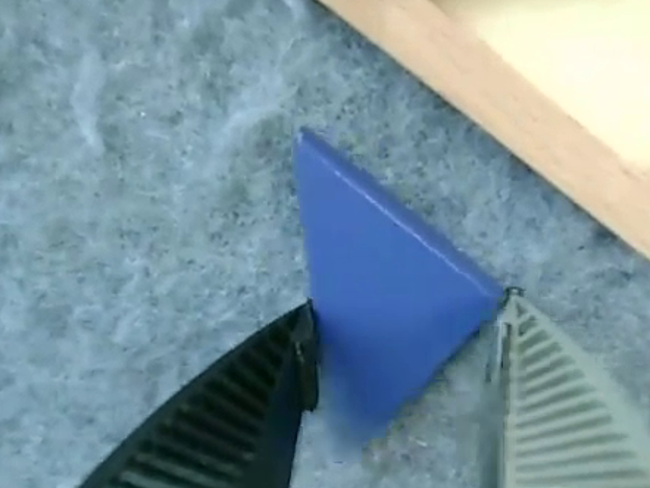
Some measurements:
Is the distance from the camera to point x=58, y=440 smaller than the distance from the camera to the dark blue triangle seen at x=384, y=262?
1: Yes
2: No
2: No
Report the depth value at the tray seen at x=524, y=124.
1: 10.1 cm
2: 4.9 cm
1: 10.1 cm
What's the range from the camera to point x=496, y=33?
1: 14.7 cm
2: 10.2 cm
2: 10.2 cm
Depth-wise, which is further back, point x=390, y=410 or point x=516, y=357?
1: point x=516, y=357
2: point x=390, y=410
2: point x=390, y=410
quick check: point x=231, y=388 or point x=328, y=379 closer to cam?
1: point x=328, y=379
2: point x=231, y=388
2: point x=231, y=388
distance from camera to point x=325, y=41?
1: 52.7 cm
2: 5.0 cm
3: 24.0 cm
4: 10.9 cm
4: 10.9 cm
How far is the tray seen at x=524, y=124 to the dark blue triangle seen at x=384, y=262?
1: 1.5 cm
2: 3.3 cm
2: 3.3 cm
